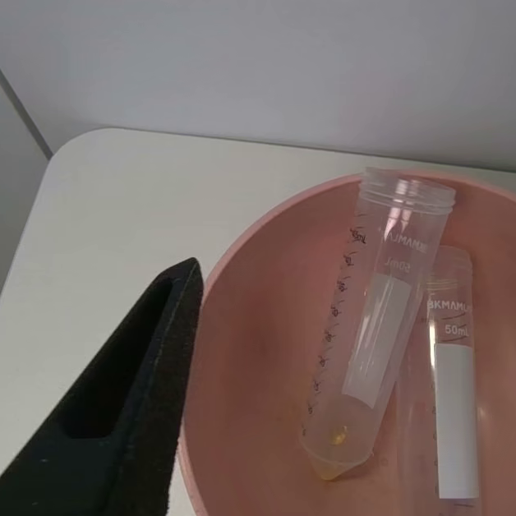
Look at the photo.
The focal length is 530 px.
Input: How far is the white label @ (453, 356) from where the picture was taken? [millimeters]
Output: 189
